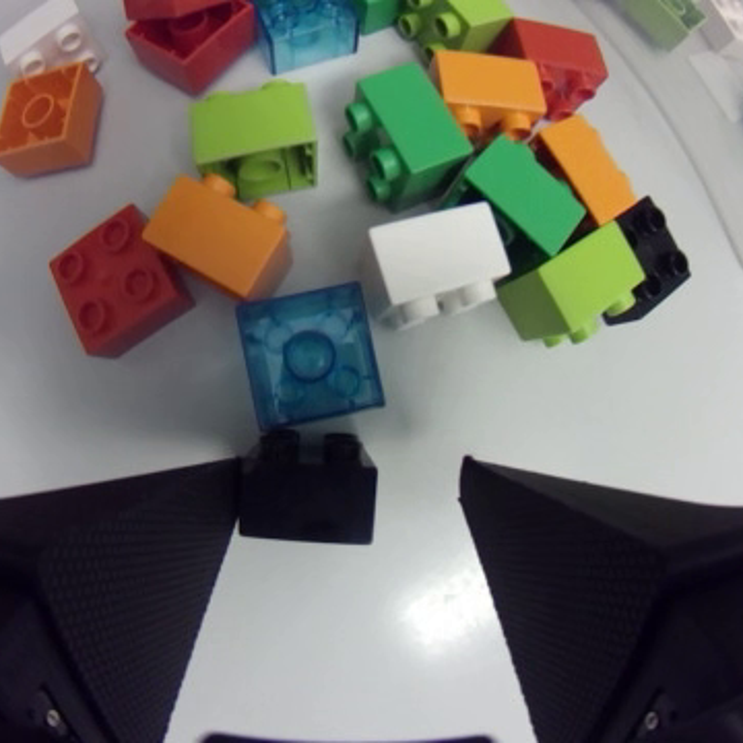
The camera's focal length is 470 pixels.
Sweeping your eyes across from the right edge, would the lime green brick at [250, 126] be seen before or after the midpoint? after
To move the lime green brick at [250, 126] off the picture by the shortest route, should it be slid right or left? left
If you slide a card upward over the picture from the bottom, which of the lime green brick at [250, 126] or the white brick at [434, 261] disappears sooner? the white brick
If the image is covered over from the bottom upward, is the white brick at [434, 261] hidden before the lime green brick at [250, 126]? yes
If a flashlight at the white brick at [434, 261] were aimed straight at the blue brick at [310, 362], which way across the photo would its beam point, right or left? left
If the blue brick at [310, 362] were turned to face the white brick at [434, 261], would it be facing to the left or right in the photo? right
